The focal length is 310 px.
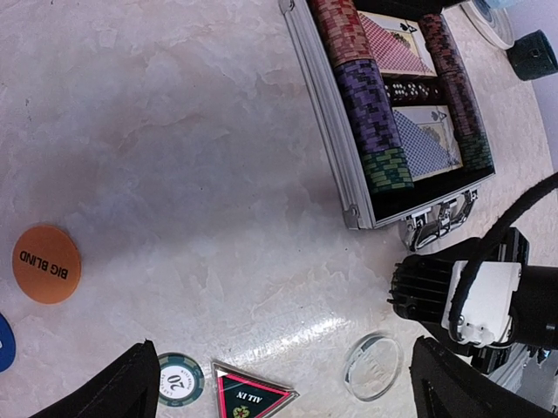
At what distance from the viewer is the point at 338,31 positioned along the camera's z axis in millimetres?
201

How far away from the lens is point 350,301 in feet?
0.77

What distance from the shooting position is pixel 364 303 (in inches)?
9.41

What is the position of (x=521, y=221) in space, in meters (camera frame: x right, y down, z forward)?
(0.376, 0.019, 0.377)

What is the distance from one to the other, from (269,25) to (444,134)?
18.7 centimetres

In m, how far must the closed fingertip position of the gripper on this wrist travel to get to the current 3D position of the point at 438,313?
0.09

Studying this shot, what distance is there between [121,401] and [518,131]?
23.00 inches

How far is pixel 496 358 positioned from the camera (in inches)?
5.98

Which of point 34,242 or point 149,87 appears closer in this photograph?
point 34,242

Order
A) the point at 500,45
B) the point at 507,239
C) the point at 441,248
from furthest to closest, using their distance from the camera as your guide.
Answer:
1. the point at 500,45
2. the point at 441,248
3. the point at 507,239

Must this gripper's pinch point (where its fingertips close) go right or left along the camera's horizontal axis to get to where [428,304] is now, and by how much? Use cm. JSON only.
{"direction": "right", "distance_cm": 7.5}

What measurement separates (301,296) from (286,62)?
18.0cm

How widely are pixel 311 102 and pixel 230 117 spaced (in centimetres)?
6.8

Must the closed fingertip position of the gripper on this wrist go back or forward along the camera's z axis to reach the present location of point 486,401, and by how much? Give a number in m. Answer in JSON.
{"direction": "back", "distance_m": 0.043}

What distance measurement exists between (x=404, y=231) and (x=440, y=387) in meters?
0.20

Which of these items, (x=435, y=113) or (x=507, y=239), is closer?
(x=507, y=239)

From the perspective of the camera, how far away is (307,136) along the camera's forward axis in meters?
0.23

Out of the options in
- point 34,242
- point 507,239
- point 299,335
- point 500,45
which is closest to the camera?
point 34,242

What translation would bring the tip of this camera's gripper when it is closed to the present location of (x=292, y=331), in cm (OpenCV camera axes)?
(0.8, 3.8, 11.8)

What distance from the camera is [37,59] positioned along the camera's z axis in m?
0.15

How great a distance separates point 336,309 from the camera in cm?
22.7

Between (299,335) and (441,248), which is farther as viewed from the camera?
(441,248)

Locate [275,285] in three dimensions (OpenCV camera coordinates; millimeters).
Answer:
(-3, 52, 209)

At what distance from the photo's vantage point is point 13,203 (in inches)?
5.60

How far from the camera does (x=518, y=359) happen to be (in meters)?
0.37

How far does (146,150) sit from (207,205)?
54 mm

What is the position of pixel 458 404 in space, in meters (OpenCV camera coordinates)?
(0.048, 0.052, 0.061)
